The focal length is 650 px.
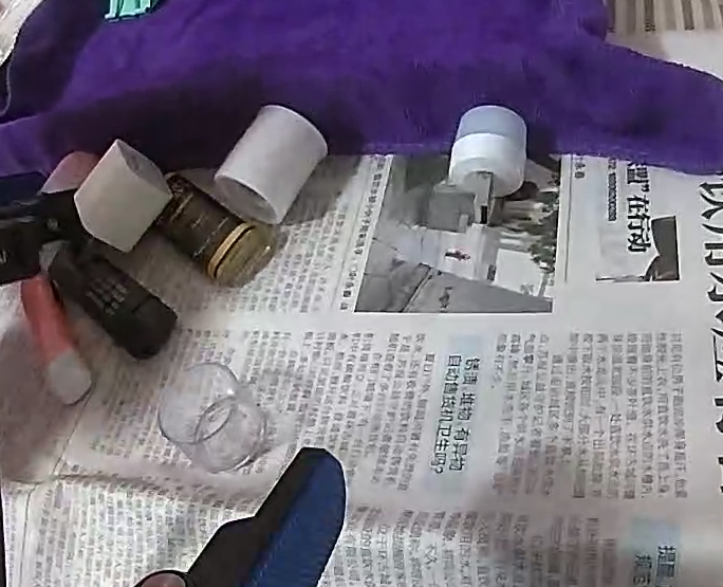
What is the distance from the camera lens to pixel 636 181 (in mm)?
188

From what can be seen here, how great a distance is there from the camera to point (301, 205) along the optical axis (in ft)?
0.764

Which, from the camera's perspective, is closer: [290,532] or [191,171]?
[290,532]

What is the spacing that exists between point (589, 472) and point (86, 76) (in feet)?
1.121

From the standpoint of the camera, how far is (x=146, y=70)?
0.319 m

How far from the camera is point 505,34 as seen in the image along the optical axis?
0.782 ft

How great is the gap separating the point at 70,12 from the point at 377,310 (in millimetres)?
323

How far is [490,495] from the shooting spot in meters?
0.153

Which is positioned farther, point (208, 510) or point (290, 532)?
point (208, 510)

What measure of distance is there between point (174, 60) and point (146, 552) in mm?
237

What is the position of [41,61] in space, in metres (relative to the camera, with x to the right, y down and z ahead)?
(-0.206, -0.135, 0.349)

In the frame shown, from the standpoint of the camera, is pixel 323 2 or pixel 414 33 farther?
pixel 323 2

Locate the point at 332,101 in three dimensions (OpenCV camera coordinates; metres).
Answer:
(-0.012, -0.065, 0.216)

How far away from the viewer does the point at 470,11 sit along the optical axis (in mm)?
254

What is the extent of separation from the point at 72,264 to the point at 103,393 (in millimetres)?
59

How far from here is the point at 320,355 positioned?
196 mm

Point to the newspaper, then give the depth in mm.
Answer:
[645, 416], 149 mm

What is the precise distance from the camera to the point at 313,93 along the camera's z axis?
21.5 centimetres
